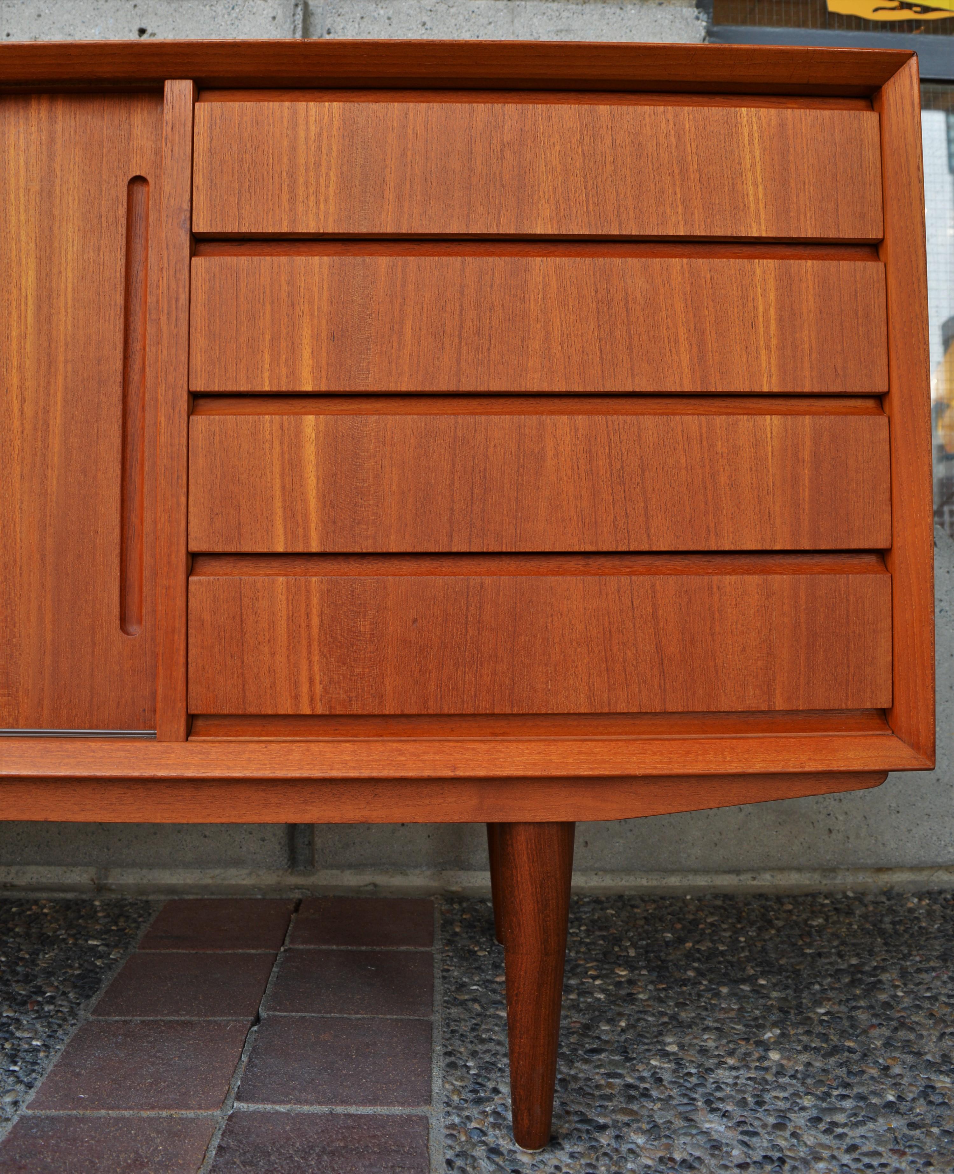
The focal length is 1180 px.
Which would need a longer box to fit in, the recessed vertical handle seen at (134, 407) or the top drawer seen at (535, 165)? The top drawer.
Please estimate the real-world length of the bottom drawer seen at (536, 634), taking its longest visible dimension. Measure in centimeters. 49.4 centimeters.
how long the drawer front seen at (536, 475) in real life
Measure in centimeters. 49.6 centimeters.
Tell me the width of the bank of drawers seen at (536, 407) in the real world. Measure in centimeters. 48.6 centimeters.
